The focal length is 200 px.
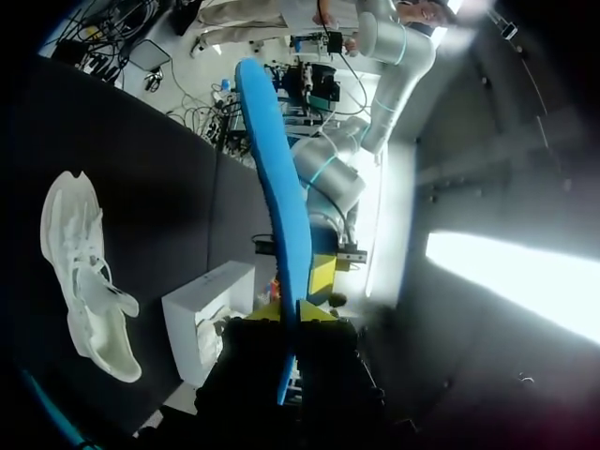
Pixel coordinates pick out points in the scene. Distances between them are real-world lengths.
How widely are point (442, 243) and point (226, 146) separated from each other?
9.079 ft

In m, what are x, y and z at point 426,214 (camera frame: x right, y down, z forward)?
(2.812, -0.277, 3.530)

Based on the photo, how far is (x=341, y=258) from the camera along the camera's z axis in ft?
0.779

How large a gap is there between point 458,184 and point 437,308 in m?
2.087

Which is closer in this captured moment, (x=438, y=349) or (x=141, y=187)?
(x=141, y=187)

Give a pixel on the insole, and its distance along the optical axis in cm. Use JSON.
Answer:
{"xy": [277, 178], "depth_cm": 9.6}

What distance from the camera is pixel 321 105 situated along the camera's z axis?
6.598ft

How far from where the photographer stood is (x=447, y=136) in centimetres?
249.0

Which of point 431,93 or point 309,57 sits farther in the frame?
point 309,57

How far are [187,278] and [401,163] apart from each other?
494.4 cm

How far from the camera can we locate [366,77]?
4133 millimetres

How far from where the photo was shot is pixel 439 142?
2.815 m

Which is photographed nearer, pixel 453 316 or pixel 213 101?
pixel 213 101

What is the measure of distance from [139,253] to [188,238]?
17.0cm

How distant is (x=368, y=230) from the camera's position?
180.47 inches

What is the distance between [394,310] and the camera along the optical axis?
4363mm

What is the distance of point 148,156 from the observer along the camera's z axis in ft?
0.928

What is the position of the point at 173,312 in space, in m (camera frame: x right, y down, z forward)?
(-0.264, 0.188, 0.350)
